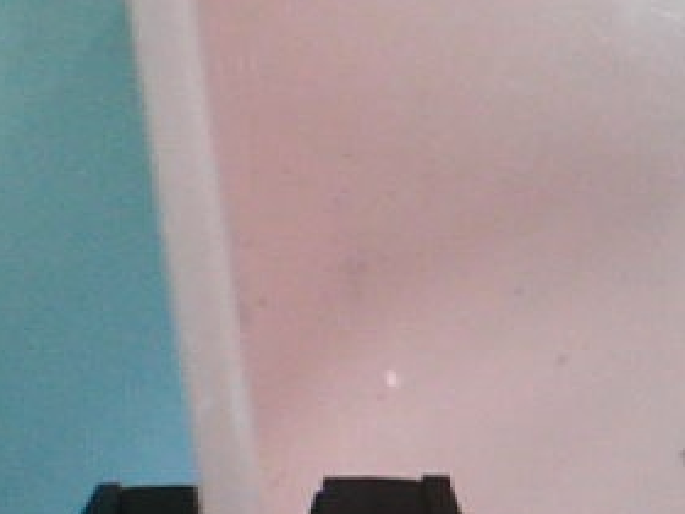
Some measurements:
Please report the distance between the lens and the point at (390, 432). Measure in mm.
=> approx. 237mm
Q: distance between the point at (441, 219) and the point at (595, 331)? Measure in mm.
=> approx. 37mm
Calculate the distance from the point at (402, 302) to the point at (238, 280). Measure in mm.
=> approx. 36mm
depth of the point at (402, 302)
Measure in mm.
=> approx. 244mm
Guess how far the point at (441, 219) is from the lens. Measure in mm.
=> approx. 242mm
